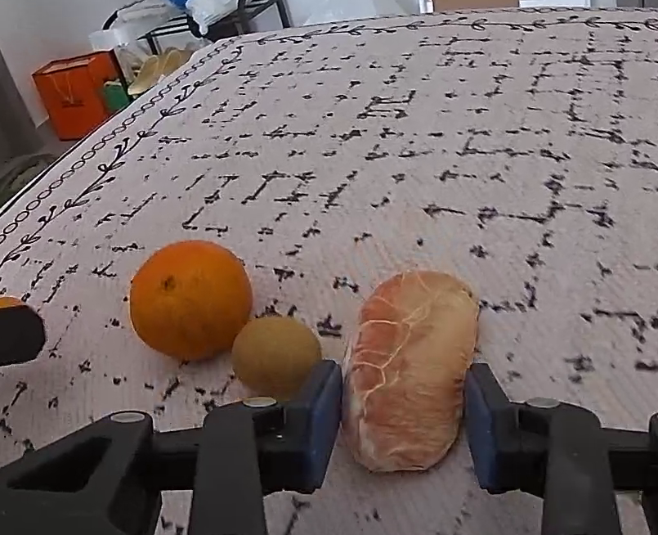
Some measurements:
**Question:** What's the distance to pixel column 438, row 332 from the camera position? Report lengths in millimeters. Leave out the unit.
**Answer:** 141

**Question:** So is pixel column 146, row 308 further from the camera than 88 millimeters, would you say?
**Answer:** Yes.

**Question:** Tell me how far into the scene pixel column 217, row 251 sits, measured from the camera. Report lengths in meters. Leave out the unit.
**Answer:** 0.204

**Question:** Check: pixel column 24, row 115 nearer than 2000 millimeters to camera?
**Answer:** No.

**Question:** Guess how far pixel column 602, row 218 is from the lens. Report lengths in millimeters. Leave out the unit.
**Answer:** 205

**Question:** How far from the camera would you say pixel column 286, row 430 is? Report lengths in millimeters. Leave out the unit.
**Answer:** 100

